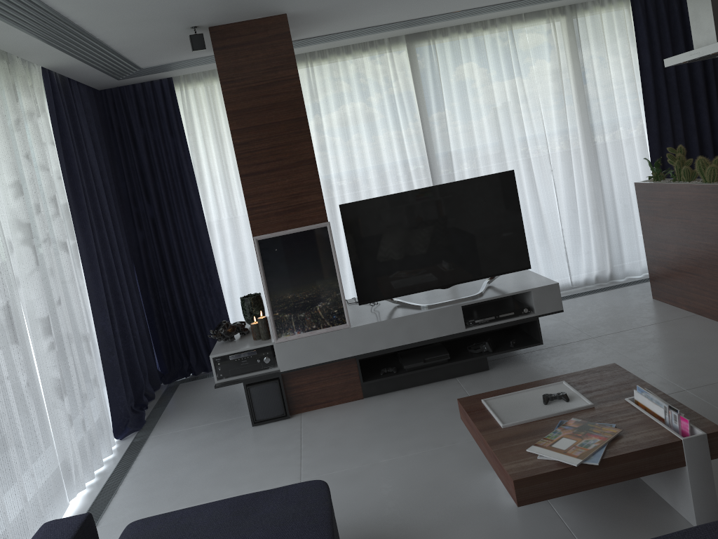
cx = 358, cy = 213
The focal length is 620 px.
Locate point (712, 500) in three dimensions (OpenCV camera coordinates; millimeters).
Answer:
(1281, 1039, 2247)

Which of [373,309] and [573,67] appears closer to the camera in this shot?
[373,309]

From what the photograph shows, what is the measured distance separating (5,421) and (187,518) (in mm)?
1053

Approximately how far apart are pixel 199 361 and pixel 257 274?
912mm

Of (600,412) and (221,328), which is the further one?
(221,328)

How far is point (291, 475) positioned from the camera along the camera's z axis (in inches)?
128

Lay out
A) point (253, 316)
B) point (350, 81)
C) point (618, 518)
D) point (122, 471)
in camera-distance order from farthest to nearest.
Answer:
point (350, 81)
point (253, 316)
point (122, 471)
point (618, 518)

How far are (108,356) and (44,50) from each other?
2056 mm

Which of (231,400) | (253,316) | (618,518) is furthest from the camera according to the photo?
(231,400)

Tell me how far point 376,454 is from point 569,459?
4.38 ft

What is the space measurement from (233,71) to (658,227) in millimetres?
3360

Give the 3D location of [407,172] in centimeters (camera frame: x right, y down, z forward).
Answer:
(43, -37, 553)

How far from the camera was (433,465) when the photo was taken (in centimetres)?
307

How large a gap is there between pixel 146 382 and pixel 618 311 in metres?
3.77

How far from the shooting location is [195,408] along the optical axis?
4.57 metres

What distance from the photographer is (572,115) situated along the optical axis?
563 cm

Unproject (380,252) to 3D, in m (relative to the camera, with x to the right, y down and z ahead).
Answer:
(0.15, 0.26, 4.22)

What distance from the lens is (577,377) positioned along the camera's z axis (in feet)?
9.65

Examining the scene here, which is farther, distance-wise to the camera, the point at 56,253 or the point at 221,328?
the point at 221,328

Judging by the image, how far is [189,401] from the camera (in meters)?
4.77

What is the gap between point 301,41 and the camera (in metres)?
4.81

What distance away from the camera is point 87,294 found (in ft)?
13.6

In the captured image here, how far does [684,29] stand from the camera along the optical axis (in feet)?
18.6
